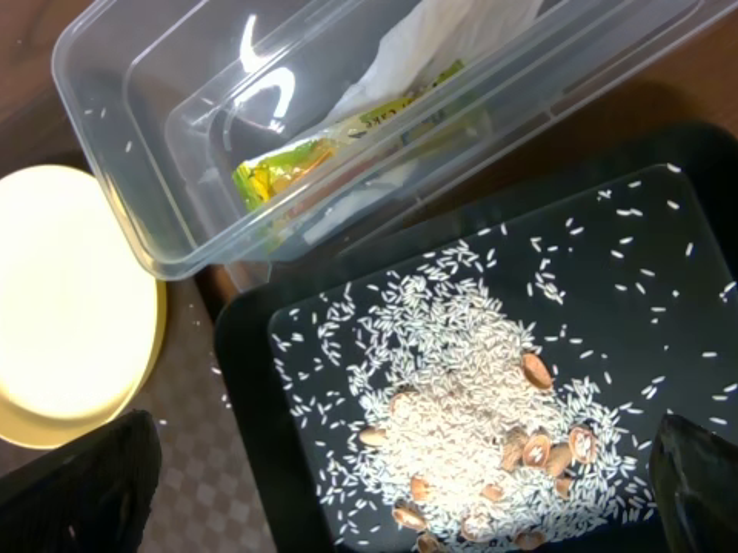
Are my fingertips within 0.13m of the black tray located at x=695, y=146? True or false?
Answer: False.
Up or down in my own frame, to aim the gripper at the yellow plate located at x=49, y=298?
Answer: Down.
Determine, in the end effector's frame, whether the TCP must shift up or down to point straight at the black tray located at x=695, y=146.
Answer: Up.
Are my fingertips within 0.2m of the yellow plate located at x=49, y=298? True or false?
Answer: False.
